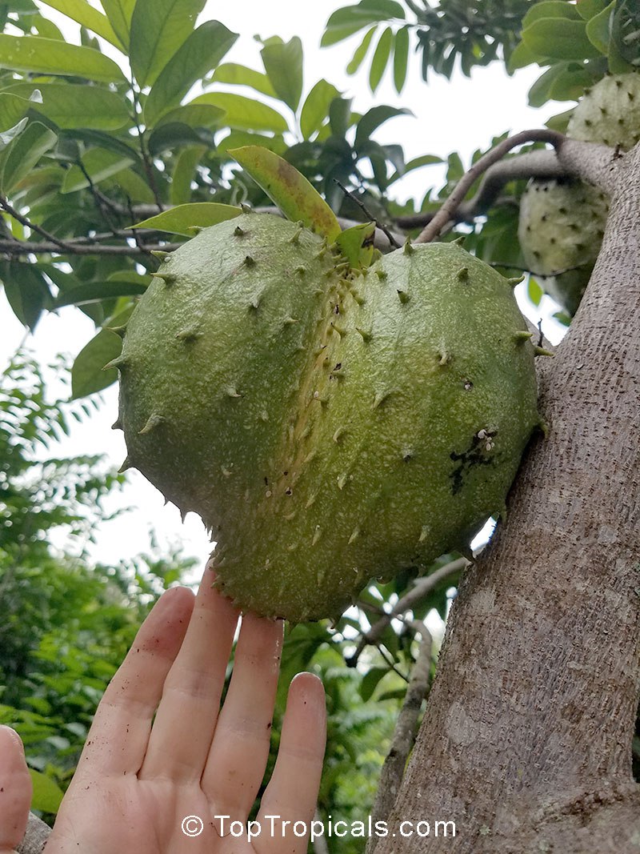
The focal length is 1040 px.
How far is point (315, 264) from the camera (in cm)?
41.9
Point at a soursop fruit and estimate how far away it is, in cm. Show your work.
Pixel: (326, 408)
Edges: (122, 378), (527, 435)
Apparent span = √((527 - 122)² + (435 - 378)²) = 409 px
Actual span ≈ 15.4 cm
Depth = focal length × actual span / apparent span = 1040 × 15.4 / 409 = 39.2 cm
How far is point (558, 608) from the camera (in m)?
0.359
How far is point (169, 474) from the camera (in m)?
0.405
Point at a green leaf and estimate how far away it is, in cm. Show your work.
Pixel: (78, 105)
Edges: (5, 90), (129, 116)
Apparent span = √((129 - 5)² + (116 - 90)²) = 127 px
Actual span ≈ 6.3 cm
Depth = focal length × actual span / apparent span = 1040 × 6.3 / 127 = 51.6 cm
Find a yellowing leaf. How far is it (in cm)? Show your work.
Pixel: (289, 190)
Edges: (242, 148), (338, 234)
Apparent span = √((338 - 242)² + (234 - 148)²) = 129 px
Actual span ≈ 5.5 cm
Depth = focal length × actual span / apparent span = 1040 × 5.5 / 129 = 44.3 cm
